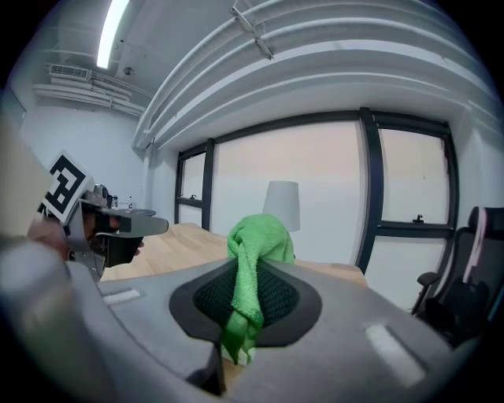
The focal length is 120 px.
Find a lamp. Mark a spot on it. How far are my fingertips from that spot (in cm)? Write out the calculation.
Where the fingertips would meet: pixel (242, 255), depth: about 10.7 cm
Lamp: pixel (282, 196), depth: about 38.3 cm
Ahead = object depth - fingertip depth = 38.3 - 10.7 = 27.6 cm
Right of the fingertips: about 11.4 cm
Down from the fingertips: about -6.4 cm
Straight-line distance = sqrt(ahead^2 + right^2 + down^2) = sqrt(27.6^2 + 11.4^2 + (-6.4)^2) = 30.5 cm
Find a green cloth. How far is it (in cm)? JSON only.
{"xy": [260, 235], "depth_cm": 10.3}
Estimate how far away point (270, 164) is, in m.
1.050
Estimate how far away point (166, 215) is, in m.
1.883
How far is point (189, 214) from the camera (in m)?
1.789
